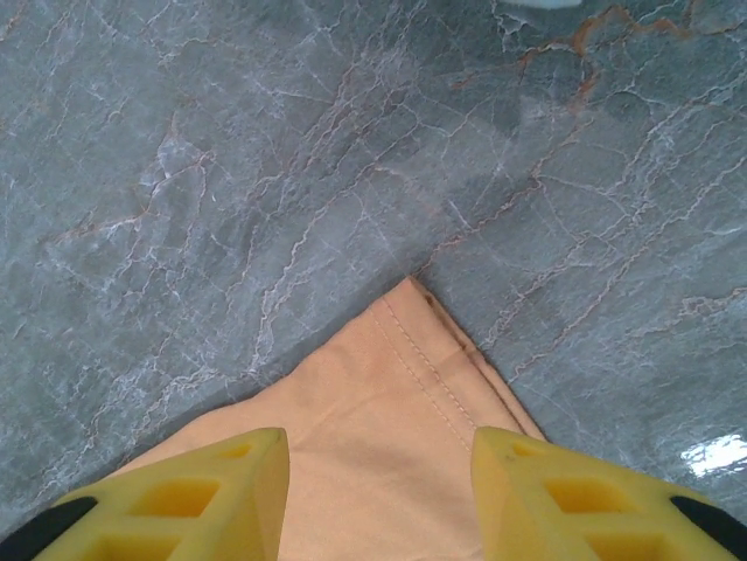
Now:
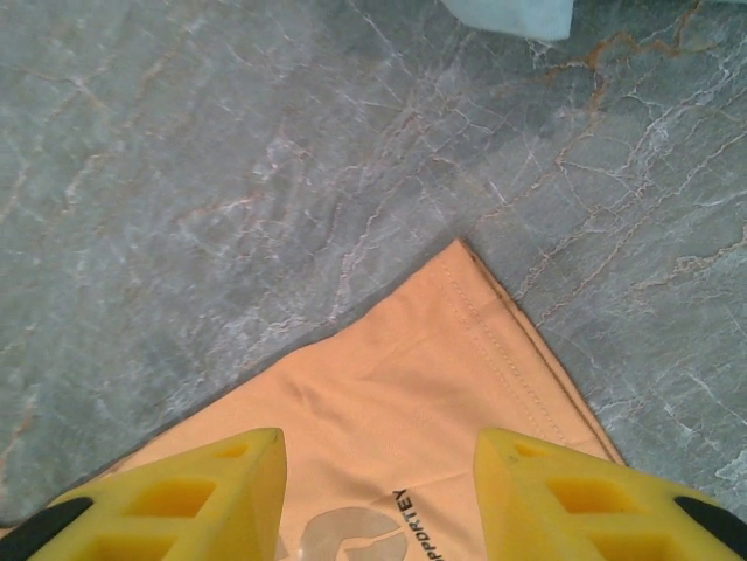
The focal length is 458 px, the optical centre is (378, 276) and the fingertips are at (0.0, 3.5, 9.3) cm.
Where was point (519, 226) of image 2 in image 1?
[487, 257]
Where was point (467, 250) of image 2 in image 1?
[420, 290]
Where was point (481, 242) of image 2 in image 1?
[438, 277]
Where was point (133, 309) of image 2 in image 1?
out of view
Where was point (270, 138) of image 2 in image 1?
[159, 138]
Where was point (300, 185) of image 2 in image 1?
[202, 201]
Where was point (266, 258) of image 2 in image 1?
[164, 295]
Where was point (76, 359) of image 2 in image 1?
out of view
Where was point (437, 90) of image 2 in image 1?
[377, 78]
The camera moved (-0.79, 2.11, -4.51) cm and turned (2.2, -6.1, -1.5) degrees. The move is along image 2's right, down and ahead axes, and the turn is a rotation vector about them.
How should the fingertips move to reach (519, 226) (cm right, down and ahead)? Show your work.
Same point in image 1: (487, 257)
Lens distortion: small
With the camera's turn undone = (487, 257) rotated by (-2.2, 6.1, 1.5) degrees = (540, 278)
Parallax in y = 278 - 226 = 52 px
Pixels from centre = 278 - 276 = 2 px
Depth = (focal length * move down - pixels from centre * move ahead) / parallax = (458 * 2.11 - 2 * (-4.51)) / 52 = (966.38 - (-9.02)) / 52 = 975.4 / 52 = 18.8 cm
Right of the camera = (x - centre x) * depth / focal length = (519 - 378) * 18.8 / 458 = 5.8 cm
Down from the camera = (y - centre y) * depth / focal length = (226 - 276) * 18.8 / 458 = -2.1 cm
Offset = (right, down, depth) - fingertips = (5.8, -2.1, 18.8) - (0.0, 3.5, 9.3) = (5.8, -5.6, 9.5) cm
If I closed now, would that point be between the fingertips? no
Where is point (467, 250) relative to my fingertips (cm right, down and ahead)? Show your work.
Same point in image 1: (420, 290)
Lens distortion: small
With the camera's turn undone = (420, 290) rotated by (-2.2, 6.1, 1.5) degrees = (469, 310)
Parallax in y = 310 - 250 = 60 px
Pixels from centre = 310 - 276 = 34 px
Depth = (focal length * move down - pixels from centre * move ahead) / parallax = (458 * 2.11 - 34 * (-4.51)) / 60 = (966.38 - (-153.34)) / 60 = 1119.72 / 60 = 18.7 cm
Right of the camera = (x - centre x) * depth / focal length = (467 - 378) * 18.7 / 458 = 3.6 cm
Down from the camera = (y - centre y) * depth / focal length = (250 - 276) * 18.7 / 458 = -1.1 cm
Offset = (right, down, depth) - fingertips = (3.6, -1.1, 18.7) - (0.0, 3.5, 9.3) = (3.6, -4.6, 9.4) cm
If I closed now, would that point be between the fingertips? no
